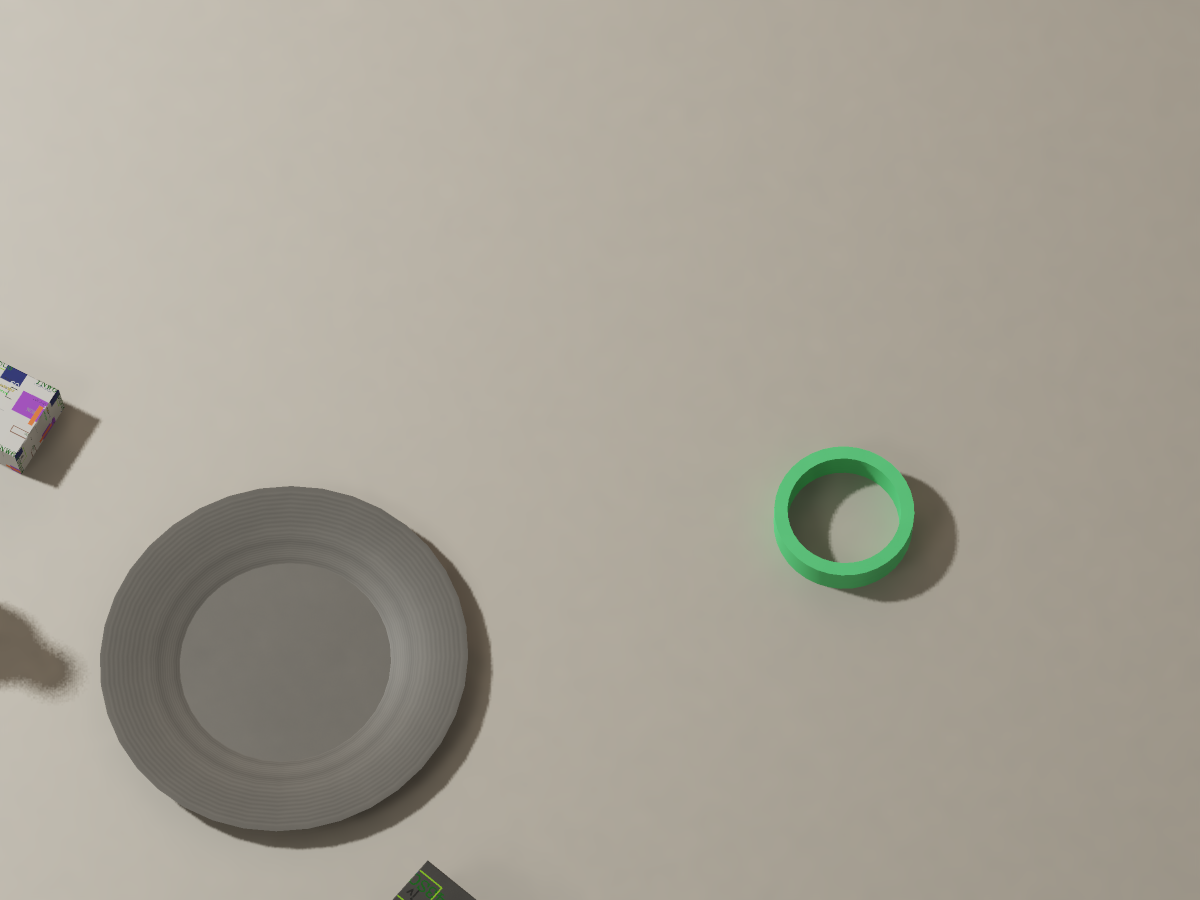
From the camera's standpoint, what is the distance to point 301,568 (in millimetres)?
2827

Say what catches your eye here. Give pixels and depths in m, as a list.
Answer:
- plate [283, 658]: 2.801 m

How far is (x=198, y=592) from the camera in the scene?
2.819 metres

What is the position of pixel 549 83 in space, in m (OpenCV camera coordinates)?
(-0.036, -0.260, 2.977)

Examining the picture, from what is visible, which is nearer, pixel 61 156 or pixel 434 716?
pixel 434 716

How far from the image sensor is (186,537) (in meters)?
2.828

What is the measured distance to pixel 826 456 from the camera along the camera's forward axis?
9.285 feet

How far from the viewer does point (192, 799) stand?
108.34 inches

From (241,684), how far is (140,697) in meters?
0.067

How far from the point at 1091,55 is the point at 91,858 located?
90.2 centimetres

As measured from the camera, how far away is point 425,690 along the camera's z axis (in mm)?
2782

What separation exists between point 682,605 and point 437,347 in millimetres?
255

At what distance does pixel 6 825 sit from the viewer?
276.2cm

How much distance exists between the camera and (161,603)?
2.812m

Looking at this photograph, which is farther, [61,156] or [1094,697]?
[61,156]

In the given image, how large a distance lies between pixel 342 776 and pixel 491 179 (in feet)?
1.493

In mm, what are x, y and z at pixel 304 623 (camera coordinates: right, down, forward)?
(-198, 116, 2811)
